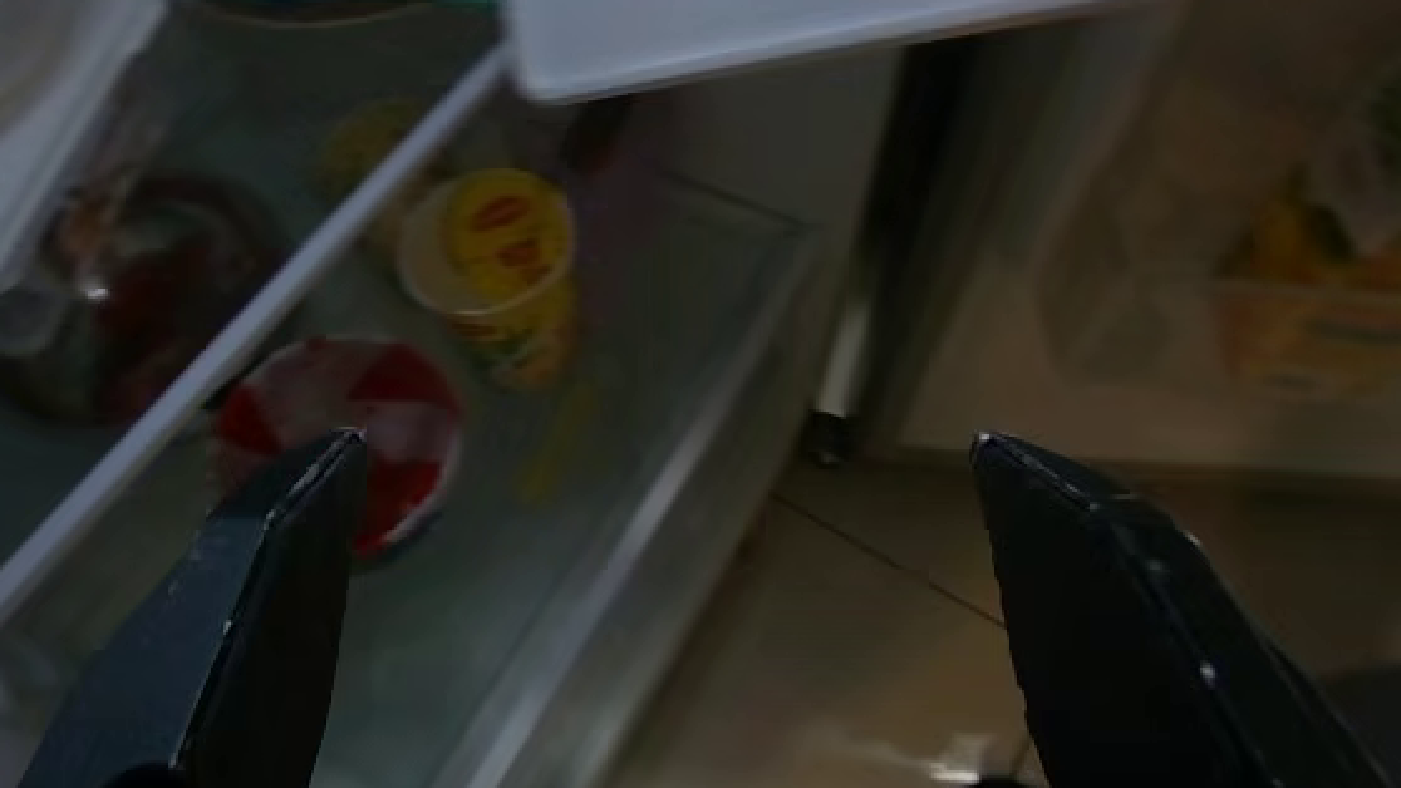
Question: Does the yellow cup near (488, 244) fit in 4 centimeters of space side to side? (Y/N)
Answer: N

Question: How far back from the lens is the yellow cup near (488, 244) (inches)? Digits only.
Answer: 19.8

